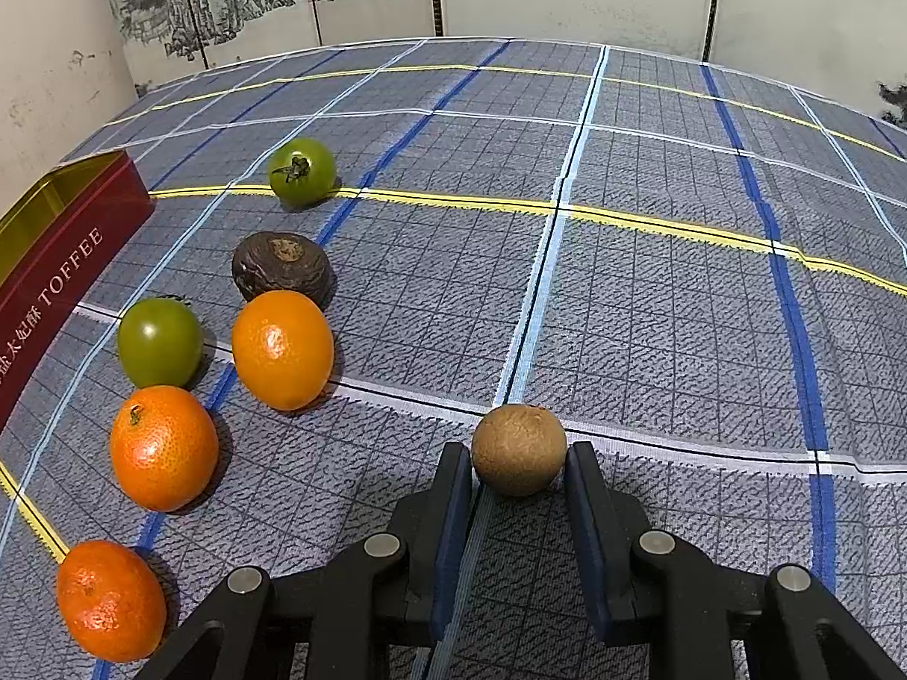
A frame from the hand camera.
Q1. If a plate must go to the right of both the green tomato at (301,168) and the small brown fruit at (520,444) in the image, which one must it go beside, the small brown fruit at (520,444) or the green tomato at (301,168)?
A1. the small brown fruit

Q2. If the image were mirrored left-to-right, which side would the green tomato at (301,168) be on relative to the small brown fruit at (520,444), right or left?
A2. right

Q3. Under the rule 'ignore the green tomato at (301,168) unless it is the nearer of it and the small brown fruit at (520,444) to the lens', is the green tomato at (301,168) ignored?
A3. yes

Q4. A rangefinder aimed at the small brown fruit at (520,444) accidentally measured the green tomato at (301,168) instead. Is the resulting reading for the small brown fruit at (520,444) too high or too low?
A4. too high

